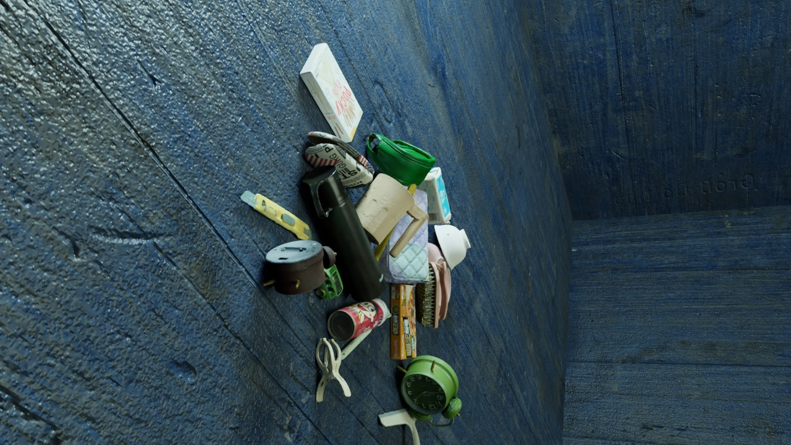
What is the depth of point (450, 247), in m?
1.375
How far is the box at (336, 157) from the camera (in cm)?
97.4
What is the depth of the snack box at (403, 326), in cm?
119.2
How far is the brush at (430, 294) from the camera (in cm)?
124.2
